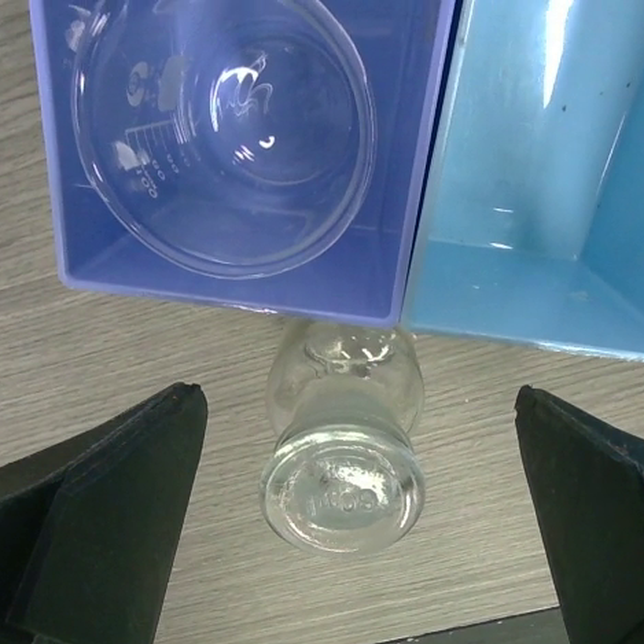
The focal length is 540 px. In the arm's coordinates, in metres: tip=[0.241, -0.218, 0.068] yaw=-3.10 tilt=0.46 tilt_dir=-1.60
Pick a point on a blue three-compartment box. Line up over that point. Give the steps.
Blue three-compartment box: pixel (556, 165)
Going straight down, the gripper lands at: (359, 398)
Error right in the picture ≈ 0.065 m
Error up in the picture ≈ 0.057 m
Picture right, in the arm's axes = (cos(yaw), sin(yaw)) = (cos(-3.10), sin(-3.10)) = (-0.999, -0.042)
Picture up, in the arm's axes = (-sin(yaw), cos(yaw)) = (0.042, -0.999)
Move = error right * picture right + error up * picture up = 0.065 * (-0.999, -0.042) + 0.057 * (0.042, -0.999) = (-0.063, -0.060) m
New position = tip + move = (0.241, -0.218) + (-0.063, -0.060) = (0.178, -0.278) m
Distance to move = sqrt((-0.063)^2 + (-0.060)^2) = 0.087 m
Lined up to begin with (within 0.02 m)? 0.087 >= 0.02, so no
